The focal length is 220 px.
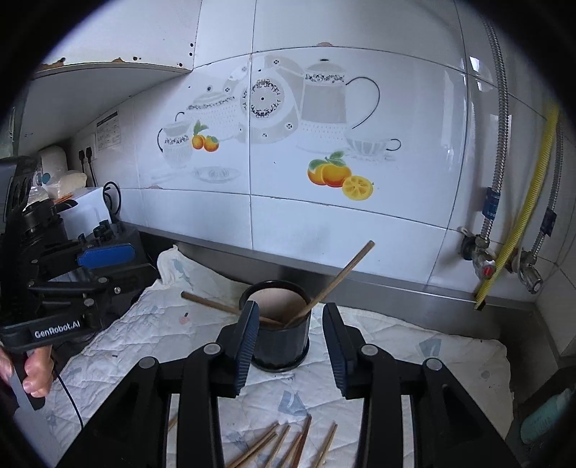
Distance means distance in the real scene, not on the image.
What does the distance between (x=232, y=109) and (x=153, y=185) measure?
278mm

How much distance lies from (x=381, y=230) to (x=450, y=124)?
0.201m

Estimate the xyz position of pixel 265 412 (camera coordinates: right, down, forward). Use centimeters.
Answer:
(-3.4, 23.4, 25.3)

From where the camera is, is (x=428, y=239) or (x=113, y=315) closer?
(x=428, y=239)

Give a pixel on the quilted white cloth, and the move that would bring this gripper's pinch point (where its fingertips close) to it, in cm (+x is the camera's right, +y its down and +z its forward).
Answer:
[151, 324], offset (-28.3, 11.9, 24.1)

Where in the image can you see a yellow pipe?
(531, 204)

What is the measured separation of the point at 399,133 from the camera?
9.78 inches

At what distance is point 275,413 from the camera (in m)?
0.251

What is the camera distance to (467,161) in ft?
0.736

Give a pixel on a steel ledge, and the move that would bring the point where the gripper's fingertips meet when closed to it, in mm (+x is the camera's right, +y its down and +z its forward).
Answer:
(396, 284), offset (180, 25, 210)

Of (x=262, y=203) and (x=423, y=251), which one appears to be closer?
(x=423, y=251)

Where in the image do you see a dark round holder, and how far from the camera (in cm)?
[279, 335], 27.0 cm

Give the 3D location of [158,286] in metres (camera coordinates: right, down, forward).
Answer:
(-0.317, 0.092, 0.462)

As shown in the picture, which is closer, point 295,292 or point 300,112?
point 300,112

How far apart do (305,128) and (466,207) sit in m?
0.275

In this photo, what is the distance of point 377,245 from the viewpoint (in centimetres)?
33.9

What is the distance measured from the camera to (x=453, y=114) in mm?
202

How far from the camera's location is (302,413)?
253mm

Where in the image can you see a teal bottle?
[544, 414]

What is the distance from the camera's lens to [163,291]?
1.500 ft

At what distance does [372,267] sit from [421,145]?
8.48 inches

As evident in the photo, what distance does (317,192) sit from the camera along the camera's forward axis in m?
0.332
